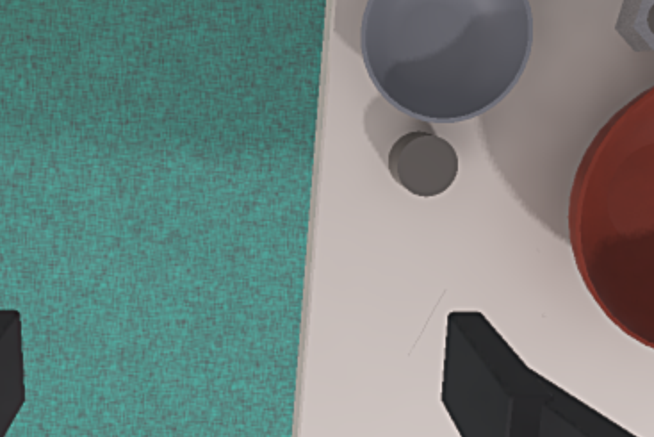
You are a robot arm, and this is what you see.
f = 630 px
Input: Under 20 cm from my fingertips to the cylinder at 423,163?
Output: no
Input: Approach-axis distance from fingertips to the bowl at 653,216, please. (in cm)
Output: 29.6 cm
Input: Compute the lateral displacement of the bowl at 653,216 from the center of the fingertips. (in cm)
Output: 29.7 cm right
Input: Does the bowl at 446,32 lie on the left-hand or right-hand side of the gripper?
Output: right
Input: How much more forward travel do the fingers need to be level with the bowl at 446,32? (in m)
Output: 0.295 m
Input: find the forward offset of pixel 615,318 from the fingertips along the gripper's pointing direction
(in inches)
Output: 9.2 in
